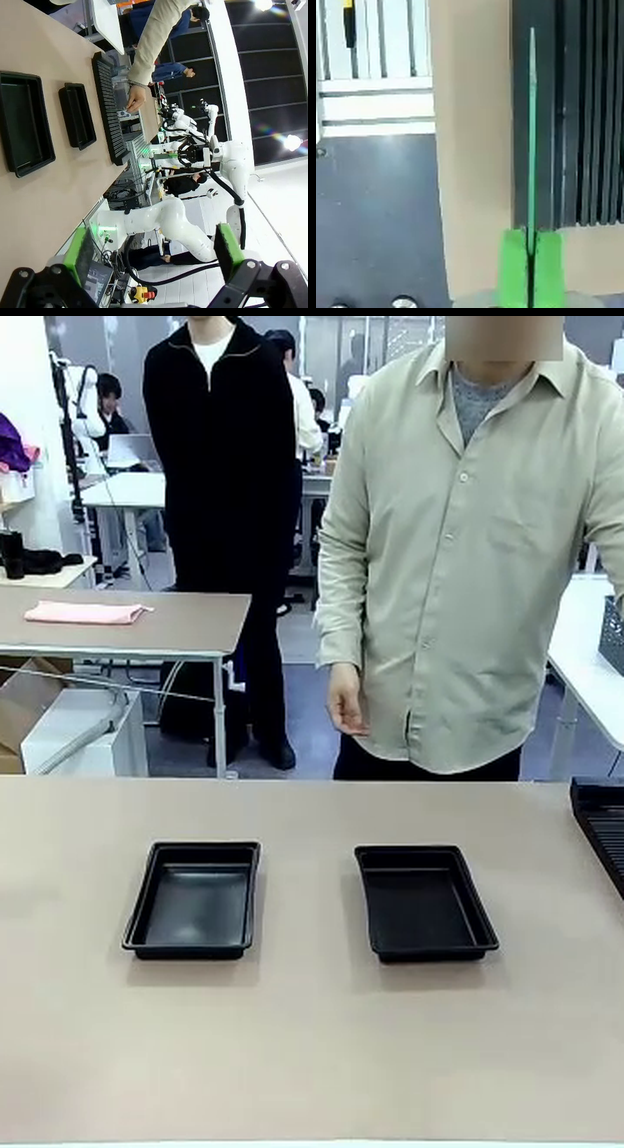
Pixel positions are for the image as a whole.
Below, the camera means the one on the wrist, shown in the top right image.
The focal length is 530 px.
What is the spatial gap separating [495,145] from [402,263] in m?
1.107

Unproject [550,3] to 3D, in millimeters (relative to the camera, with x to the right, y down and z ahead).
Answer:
(50, -96, 318)

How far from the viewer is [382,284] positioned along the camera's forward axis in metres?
1.456

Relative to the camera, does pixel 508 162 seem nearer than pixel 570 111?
No

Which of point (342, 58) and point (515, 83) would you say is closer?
point (515, 83)

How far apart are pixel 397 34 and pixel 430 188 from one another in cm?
88.9

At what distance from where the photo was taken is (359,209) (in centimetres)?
138.9

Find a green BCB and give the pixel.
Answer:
(531, 135)

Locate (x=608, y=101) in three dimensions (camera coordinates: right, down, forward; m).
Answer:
(0.099, -0.038, 0.361)

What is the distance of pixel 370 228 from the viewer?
1.405 m

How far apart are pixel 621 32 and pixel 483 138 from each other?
0.423 feet

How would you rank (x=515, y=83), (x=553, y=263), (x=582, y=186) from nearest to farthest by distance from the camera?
(x=553, y=263)
(x=515, y=83)
(x=582, y=186)

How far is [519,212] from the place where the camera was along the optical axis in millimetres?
377

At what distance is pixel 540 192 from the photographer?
1.183ft

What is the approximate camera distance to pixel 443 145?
394mm

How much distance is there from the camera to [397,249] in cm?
142.1

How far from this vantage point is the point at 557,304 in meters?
0.119

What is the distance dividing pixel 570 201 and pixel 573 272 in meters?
0.078
